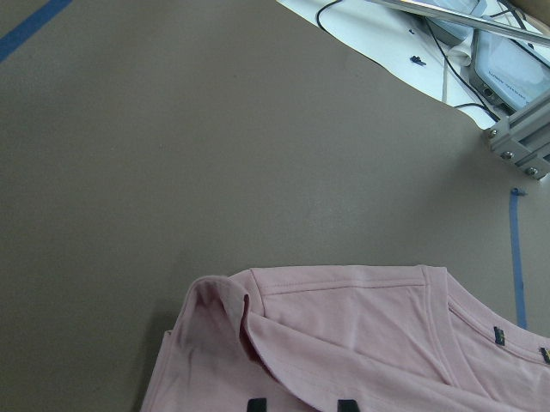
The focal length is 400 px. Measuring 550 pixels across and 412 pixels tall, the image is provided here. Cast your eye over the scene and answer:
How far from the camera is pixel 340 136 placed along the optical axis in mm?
318

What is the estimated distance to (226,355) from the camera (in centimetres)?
20.4

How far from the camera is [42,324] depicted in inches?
6.97

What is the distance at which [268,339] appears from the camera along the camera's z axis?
0.215 metres

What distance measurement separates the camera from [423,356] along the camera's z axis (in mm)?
254

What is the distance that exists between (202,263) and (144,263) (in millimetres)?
31

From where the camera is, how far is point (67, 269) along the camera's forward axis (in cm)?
19.1

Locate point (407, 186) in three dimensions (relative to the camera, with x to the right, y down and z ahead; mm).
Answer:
(107, -18, 324)

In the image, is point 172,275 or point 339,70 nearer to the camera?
point 172,275

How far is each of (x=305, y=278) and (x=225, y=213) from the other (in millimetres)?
63

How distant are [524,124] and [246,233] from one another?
292 millimetres

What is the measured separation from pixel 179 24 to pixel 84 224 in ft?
0.576

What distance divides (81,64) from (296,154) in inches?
5.90

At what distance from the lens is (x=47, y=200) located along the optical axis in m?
0.202

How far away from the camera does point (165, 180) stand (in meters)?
0.235

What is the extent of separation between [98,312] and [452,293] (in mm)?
235

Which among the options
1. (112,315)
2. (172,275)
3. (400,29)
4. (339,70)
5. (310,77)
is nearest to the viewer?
(112,315)

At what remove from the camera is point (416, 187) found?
12.88 inches

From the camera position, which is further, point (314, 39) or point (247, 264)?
point (314, 39)

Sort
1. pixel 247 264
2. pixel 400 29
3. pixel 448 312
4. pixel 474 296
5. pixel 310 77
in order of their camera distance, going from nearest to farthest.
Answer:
pixel 247 264
pixel 448 312
pixel 474 296
pixel 310 77
pixel 400 29

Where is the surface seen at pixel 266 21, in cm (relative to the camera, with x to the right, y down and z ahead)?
(-0.7, -16.1, 34.5)

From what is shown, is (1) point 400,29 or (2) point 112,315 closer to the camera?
(2) point 112,315

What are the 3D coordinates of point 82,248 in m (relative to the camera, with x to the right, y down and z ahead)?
(-0.096, 0.020, 0.199)
